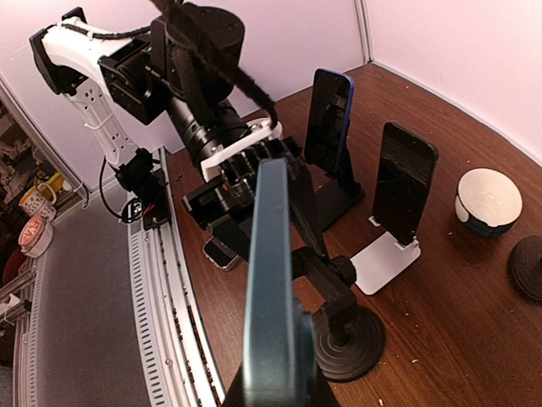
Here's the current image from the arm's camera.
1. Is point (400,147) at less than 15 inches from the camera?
yes
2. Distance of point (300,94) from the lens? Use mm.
Estimated at 788 millimeters.
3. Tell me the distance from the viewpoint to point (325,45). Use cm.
It's about 79.7 centimeters away.
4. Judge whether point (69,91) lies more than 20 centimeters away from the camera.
yes
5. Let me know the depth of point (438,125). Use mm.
I'd say 559 millimeters.
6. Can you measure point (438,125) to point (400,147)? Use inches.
That's roughly 15.2 inches.
